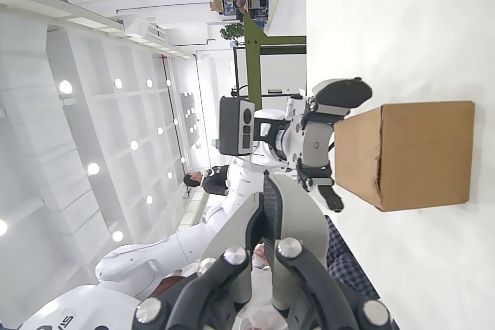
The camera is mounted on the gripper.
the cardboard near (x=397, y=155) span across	8.2 cm
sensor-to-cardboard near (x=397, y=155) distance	17.4 cm
